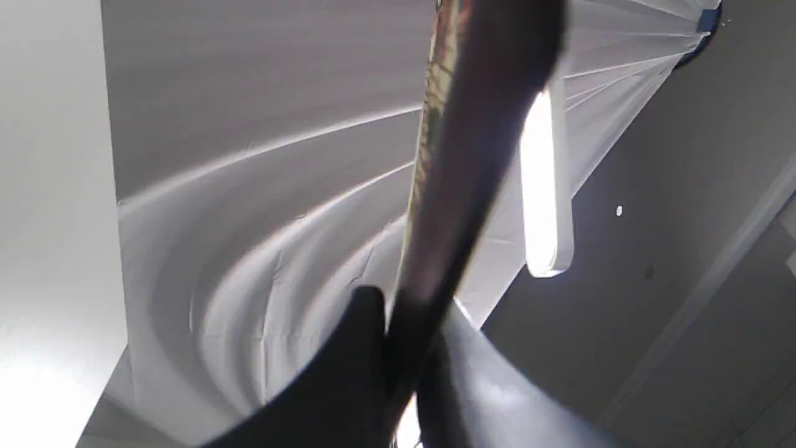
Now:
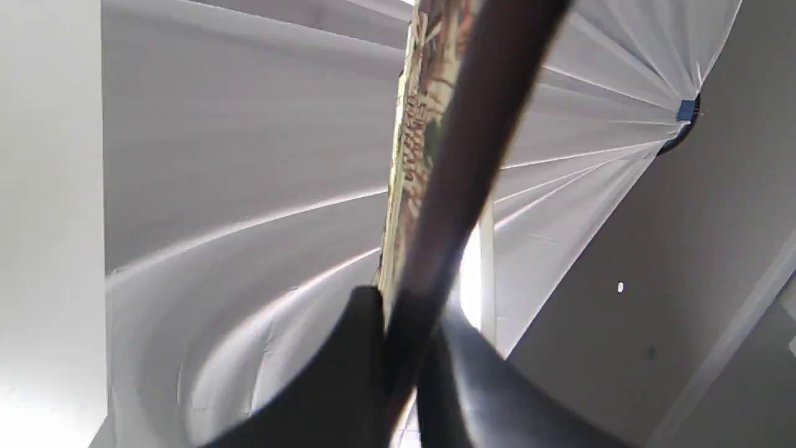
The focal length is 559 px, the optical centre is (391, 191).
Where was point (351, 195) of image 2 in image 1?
[357, 119]
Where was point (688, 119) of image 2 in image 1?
[708, 30]
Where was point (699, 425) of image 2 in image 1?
[694, 341]
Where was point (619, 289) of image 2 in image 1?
[618, 212]
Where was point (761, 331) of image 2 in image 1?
[759, 250]
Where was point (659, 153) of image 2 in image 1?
[675, 67]
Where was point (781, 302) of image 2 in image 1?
[780, 221]
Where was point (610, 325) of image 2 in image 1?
[610, 248]
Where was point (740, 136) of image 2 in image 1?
[749, 54]
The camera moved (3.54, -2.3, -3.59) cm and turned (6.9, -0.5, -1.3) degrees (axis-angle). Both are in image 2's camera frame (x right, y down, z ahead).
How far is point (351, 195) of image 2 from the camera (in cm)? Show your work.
In image 1: (357, 119)
Lens distortion: small
Without the rotation = (357, 119) rotated by (-6.9, 0.5, 1.3) degrees = (363, 186)
Parallax in x = 363 - 351 = 12 px
Pixels from centre = 363 - 391 = -28 px
Depth = (focal length * move right - pixels from centre * move ahead) / parallax = (559 * 3.54 - (-28) * (-3.59)) / 12 = (1978.86 - 100.52) / 12 = 1878.34 / 12 = 156.5 cm
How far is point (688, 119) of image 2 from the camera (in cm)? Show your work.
In image 1: (708, 30)
Lens distortion: small
Without the rotation = (708, 30) rotated by (-6.9, 0.5, 1.3) degrees = (709, 107)
Parallax in x = 709 - 688 = 21 px
Pixels from centre = 709 - 391 = 318 px
Depth = (focal length * move right - pixels from centre * move ahead) / parallax = (559 * 3.54 - 318 * (-3.59)) / 21 = (1978.86 - (-1141.62)) / 21 = 3120.48 / 21 = 148.6 cm
